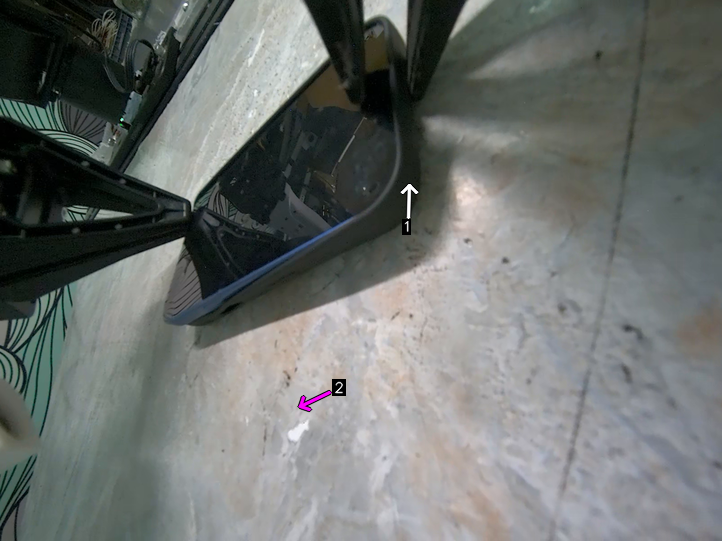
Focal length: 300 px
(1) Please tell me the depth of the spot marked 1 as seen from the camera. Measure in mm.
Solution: 81
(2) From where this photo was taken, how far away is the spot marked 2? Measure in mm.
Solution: 104
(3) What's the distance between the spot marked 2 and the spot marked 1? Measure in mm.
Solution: 75
